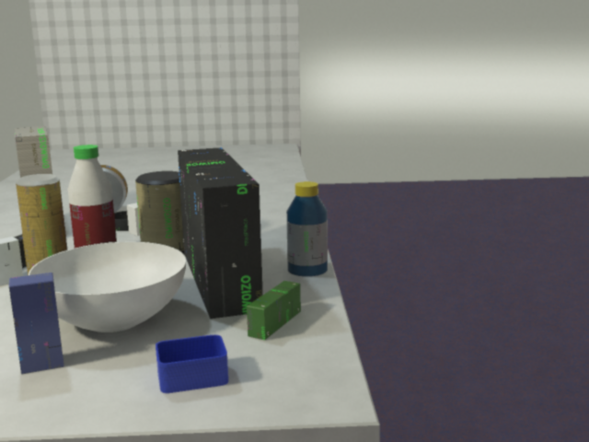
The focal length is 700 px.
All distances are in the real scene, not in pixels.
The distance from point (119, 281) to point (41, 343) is 17.8 cm.
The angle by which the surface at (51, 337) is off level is 90 degrees.
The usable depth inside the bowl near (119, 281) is 6.2 cm.
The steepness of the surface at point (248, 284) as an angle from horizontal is 90 degrees.
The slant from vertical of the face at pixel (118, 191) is 0 degrees.
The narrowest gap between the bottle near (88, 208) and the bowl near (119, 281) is 4.8 cm.
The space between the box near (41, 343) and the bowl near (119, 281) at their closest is 0.6 cm.
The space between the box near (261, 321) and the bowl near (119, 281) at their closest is 8.0 cm.
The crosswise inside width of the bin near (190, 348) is 4.5 cm.
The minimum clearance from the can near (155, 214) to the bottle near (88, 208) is 6.4 cm.
